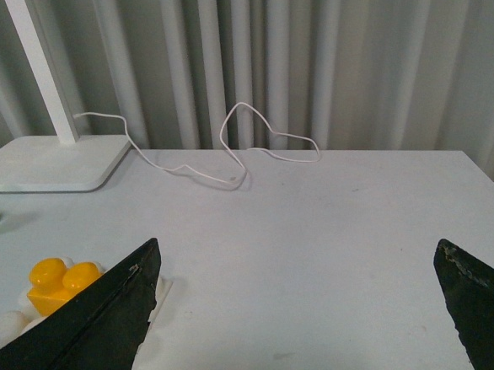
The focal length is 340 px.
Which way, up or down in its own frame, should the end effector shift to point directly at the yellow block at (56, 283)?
down
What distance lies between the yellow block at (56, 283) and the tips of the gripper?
about 269 millimeters
